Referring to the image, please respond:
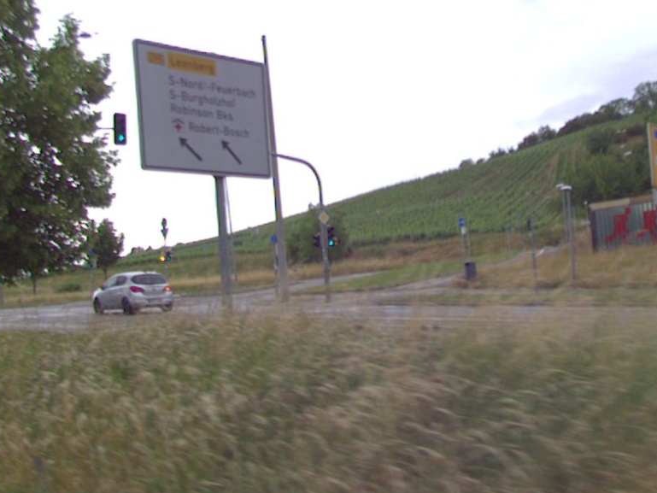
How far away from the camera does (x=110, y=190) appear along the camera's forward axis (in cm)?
1705

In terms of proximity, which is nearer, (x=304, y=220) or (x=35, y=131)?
(x=35, y=131)

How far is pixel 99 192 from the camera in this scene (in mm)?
16741

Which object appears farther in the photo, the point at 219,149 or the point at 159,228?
the point at 159,228

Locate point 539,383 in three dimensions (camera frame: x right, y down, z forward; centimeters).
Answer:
(135, 84, 530)

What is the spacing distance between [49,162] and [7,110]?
126cm

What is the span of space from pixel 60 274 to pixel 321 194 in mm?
19851

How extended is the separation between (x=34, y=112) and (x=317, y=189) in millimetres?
20194

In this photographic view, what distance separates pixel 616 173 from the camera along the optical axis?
251 feet

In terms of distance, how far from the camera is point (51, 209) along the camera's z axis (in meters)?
15.5

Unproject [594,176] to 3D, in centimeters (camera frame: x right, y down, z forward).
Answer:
(2406, -610, 7561)

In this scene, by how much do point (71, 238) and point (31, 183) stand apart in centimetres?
120

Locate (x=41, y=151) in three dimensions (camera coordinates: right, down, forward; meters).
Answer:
(-5.22, -1.67, 16.14)

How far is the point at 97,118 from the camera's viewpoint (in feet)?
59.3

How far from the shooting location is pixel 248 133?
1333 centimetres

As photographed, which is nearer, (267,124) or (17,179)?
(267,124)

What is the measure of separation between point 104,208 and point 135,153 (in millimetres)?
5557

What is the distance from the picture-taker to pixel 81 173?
16.5 meters

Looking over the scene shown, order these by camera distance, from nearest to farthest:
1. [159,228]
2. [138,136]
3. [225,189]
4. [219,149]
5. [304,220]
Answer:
[138,136]
[219,149]
[159,228]
[225,189]
[304,220]

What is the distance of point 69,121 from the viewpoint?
16255mm

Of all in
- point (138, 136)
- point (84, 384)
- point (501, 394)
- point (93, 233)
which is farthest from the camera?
point (93, 233)

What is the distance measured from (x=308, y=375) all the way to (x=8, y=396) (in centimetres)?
295

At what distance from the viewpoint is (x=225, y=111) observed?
42.9ft
